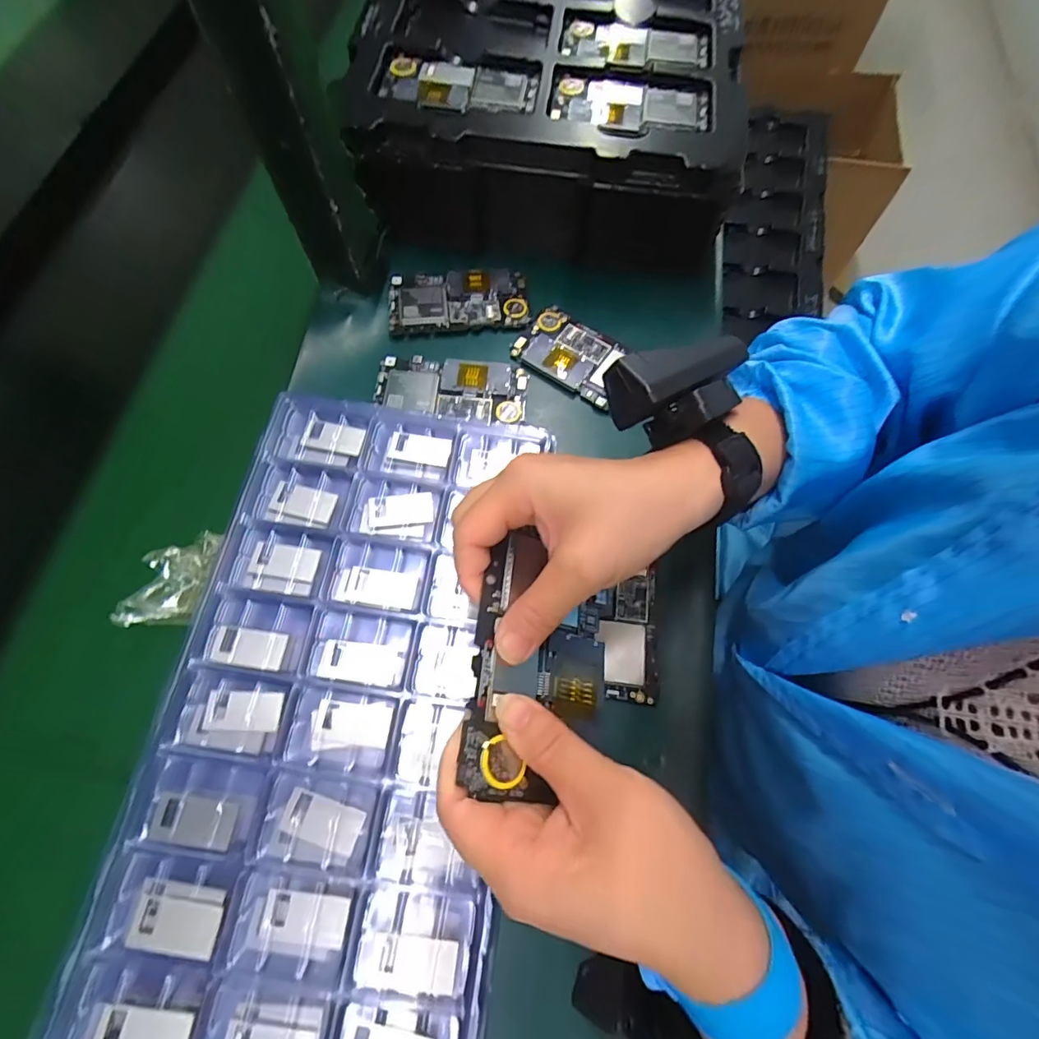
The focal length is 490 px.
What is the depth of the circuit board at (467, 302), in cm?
44.0
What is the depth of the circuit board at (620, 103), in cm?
39.1
